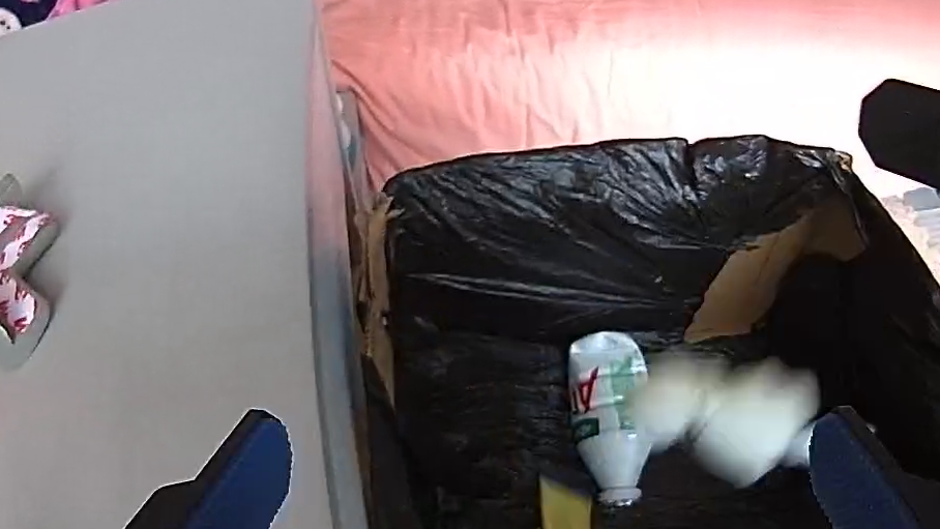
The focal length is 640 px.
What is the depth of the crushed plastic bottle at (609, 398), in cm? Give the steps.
Actual span ≈ 13.6 cm
Edges: (604, 331), (617, 504)
Span in the image = √((617 - 604)² + (504 - 331)²) = 173 px
Depth = focal length × actual span / span in the image = 640 × 13.6 / 173 = 50.3 cm
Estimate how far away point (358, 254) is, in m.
0.366
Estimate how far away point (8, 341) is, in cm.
16.9
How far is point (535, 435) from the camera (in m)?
0.481
